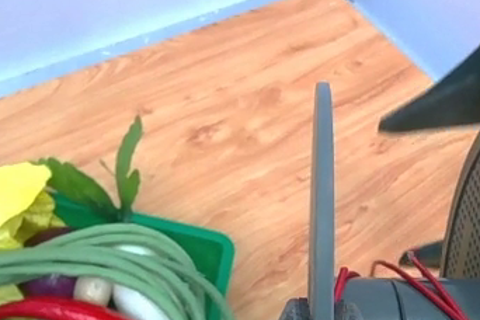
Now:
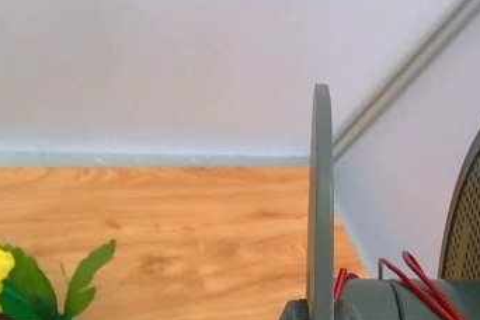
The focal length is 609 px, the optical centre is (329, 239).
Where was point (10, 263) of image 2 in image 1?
[46, 174]
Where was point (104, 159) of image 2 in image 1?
[111, 49]
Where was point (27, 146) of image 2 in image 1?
[31, 64]
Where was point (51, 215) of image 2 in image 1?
[80, 122]
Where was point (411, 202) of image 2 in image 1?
out of view
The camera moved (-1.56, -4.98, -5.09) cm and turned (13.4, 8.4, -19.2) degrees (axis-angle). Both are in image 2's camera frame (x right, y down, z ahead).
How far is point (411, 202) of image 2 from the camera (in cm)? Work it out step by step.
Match in image 1: out of view, so can't triangulate
Estimated depth ≈ 100.6 cm
